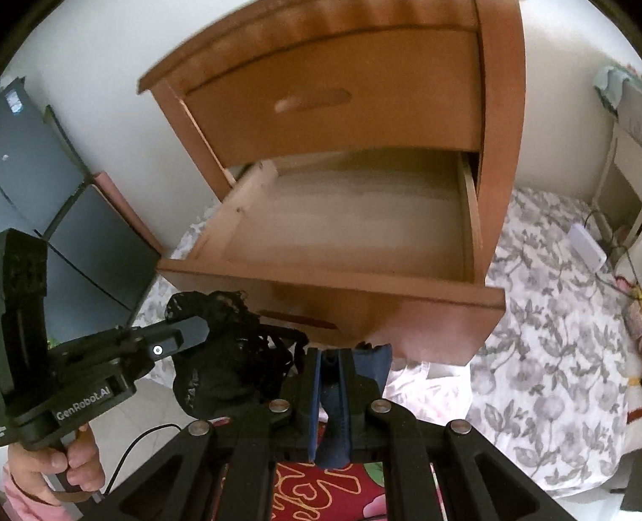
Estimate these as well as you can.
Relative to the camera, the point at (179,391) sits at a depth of 0.152 m.
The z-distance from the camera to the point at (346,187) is 0.417 m.
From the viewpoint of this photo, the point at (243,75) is 0.246 m away.
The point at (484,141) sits 0.221 m from the camera.
